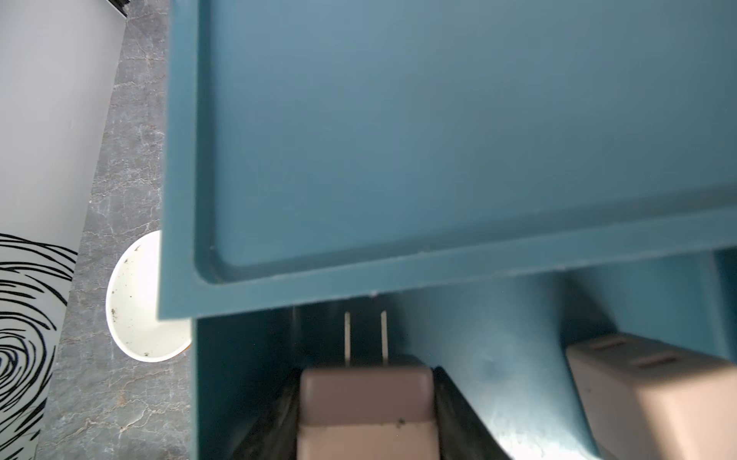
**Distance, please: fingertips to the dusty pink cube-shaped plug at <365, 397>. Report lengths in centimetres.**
about 2.2 centimeters

